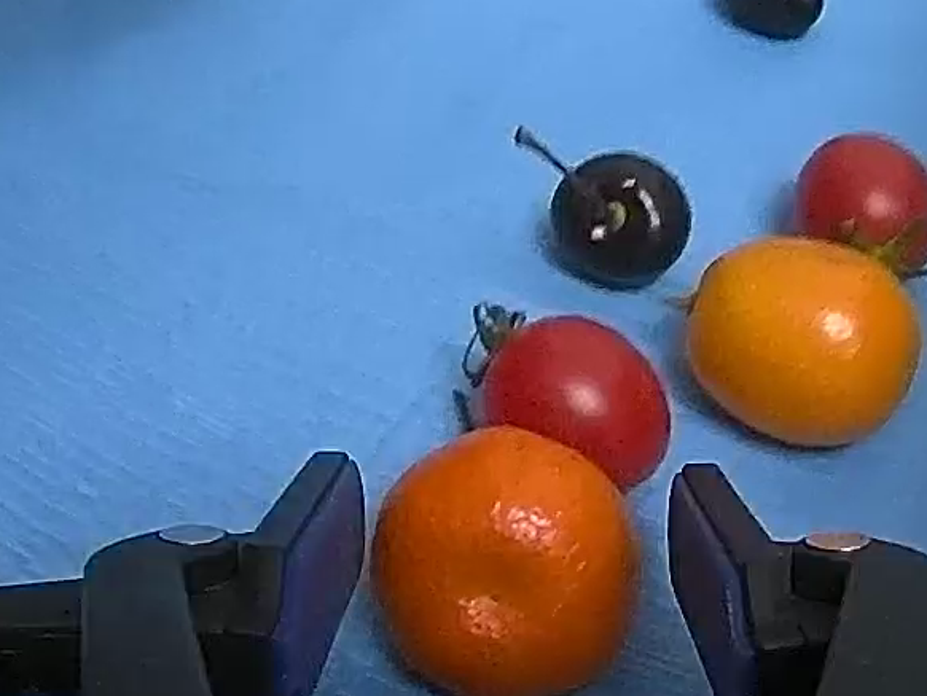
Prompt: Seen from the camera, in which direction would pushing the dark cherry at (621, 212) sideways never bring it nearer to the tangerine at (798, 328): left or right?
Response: left

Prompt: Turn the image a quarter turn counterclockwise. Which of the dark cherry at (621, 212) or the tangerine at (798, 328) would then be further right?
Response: the tangerine

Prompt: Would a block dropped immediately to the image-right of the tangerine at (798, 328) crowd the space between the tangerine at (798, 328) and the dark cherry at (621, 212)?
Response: no

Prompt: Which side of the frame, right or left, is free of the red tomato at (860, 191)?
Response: left

